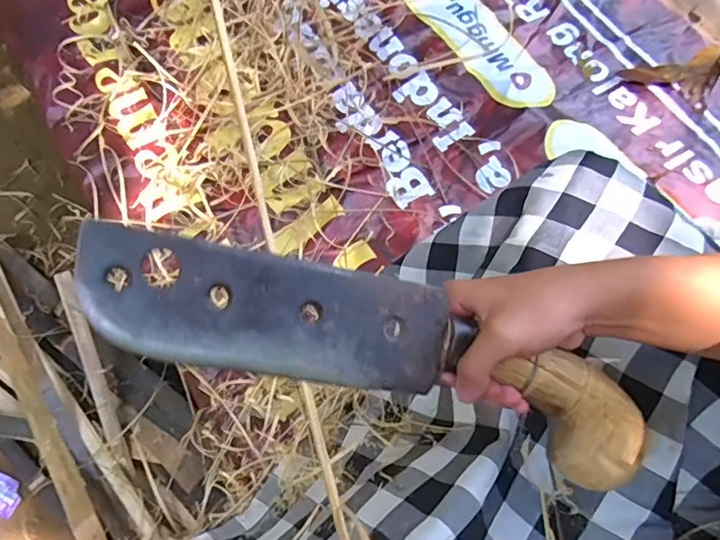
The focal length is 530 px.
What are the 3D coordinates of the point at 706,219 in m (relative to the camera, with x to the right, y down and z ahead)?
(0.423, -0.062, 0.635)

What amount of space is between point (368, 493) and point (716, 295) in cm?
28.7

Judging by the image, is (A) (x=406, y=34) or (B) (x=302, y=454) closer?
(B) (x=302, y=454)

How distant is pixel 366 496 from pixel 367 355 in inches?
6.45

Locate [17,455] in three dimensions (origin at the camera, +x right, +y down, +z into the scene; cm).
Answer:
(-62.6, 33.9, 97.0)

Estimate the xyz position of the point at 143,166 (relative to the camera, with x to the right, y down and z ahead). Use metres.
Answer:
(-0.286, -0.136, 0.698)

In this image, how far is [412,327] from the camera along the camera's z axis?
1.070 ft

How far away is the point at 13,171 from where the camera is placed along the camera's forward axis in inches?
46.40

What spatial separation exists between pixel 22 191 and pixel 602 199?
1.191m

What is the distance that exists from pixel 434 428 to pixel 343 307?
0.660 feet

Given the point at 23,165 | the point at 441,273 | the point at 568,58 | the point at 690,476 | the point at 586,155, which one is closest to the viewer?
the point at 690,476

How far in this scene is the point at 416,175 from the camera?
27.34 inches

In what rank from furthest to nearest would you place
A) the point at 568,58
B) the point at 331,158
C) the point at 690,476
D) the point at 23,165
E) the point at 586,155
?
the point at 23,165 → the point at 568,58 → the point at 331,158 → the point at 586,155 → the point at 690,476

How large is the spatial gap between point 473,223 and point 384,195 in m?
0.197

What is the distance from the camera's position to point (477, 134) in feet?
2.331

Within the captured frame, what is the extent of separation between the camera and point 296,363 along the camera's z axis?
1.014ft

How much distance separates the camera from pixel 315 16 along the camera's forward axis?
2.461 ft

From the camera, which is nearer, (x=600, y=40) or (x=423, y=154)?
(x=423, y=154)

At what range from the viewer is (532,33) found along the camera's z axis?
0.788 meters

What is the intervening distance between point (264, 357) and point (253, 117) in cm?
48.2

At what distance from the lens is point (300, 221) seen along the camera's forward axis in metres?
0.647

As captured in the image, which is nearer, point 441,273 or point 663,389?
point 663,389

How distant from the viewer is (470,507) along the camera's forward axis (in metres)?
0.367
